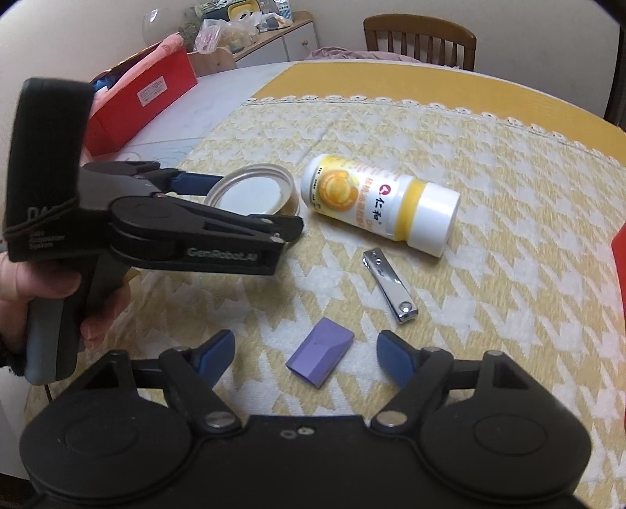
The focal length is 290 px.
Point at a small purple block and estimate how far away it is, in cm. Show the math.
Location: (329, 340)
Edges: (305, 339), (337, 363)
Apparent size = √((337 − 305)² + (363 − 339)²) = 40 px
True size ≈ 2.2 cm
Depth = focal length × true size ÷ apparent size = 290 × 2.2 ÷ 40 = 15.9 cm
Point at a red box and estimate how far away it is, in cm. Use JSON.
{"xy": [161, 83], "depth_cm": 47.7}
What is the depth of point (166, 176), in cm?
19.8
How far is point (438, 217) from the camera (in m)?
0.156
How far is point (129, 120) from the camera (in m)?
0.443
